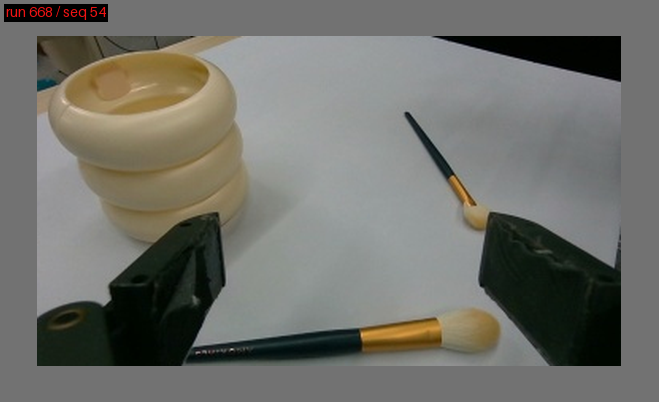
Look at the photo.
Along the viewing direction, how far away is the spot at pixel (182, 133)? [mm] About 183 mm.
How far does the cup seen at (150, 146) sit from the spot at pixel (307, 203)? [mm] About 126 mm.
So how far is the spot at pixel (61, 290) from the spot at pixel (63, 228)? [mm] About 57 mm.
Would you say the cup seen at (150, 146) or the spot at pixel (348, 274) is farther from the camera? The spot at pixel (348, 274).
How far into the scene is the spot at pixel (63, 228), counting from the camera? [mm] About 244 mm.
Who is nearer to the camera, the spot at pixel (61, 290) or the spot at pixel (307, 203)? The spot at pixel (61, 290).
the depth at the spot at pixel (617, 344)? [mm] About 64 mm.
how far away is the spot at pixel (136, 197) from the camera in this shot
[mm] About 198 mm.
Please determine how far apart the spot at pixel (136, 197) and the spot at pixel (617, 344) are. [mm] About 215 mm.
